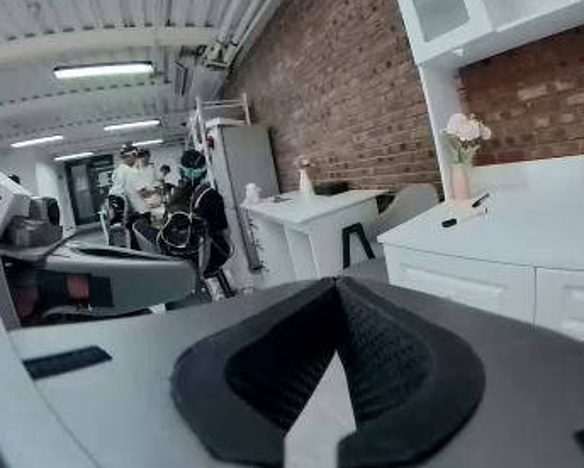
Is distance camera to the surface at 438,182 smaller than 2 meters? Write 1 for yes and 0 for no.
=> 1
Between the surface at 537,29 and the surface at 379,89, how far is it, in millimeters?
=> ~911 millimeters
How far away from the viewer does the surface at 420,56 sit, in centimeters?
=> 65.6 centimeters or so.
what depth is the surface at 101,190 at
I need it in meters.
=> That's 4.207 meters.
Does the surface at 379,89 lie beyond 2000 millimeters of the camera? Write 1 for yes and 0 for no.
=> 0
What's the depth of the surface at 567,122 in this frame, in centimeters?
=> Roughly 52.9 centimeters.
